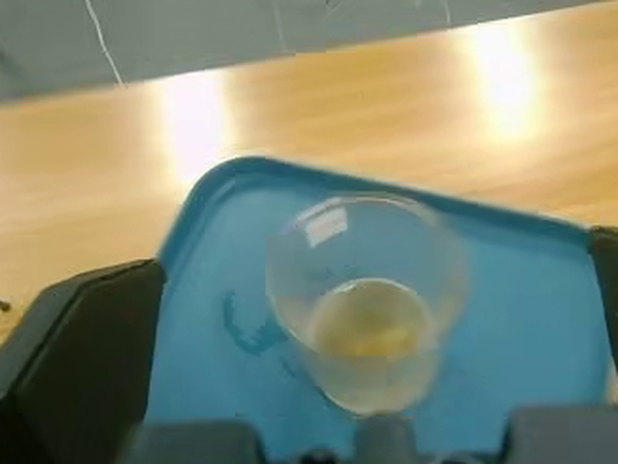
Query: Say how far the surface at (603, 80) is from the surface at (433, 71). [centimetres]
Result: 10.4 centimeters
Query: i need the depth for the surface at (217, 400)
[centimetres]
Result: 27.1 centimeters
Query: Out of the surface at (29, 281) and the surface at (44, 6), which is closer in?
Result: the surface at (29, 281)
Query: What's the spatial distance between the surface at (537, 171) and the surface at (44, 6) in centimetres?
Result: 176.6 centimeters
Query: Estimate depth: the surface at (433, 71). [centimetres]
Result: 36.3 centimeters
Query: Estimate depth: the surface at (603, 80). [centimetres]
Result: 34.1 centimeters
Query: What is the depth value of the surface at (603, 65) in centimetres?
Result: 34.7 centimeters
